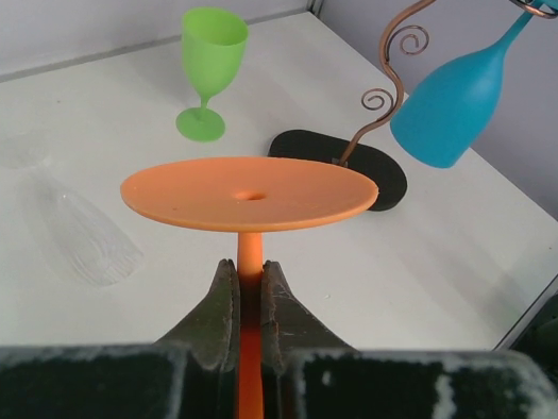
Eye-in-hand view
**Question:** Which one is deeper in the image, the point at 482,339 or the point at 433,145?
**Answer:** The point at 482,339

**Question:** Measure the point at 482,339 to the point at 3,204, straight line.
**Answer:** Approx. 62.4 cm

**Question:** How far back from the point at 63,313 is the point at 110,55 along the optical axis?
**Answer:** Approx. 27.7 cm

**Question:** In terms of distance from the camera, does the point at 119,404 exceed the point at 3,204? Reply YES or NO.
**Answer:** NO

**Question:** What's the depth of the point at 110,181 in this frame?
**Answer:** Approx. 53.8 cm

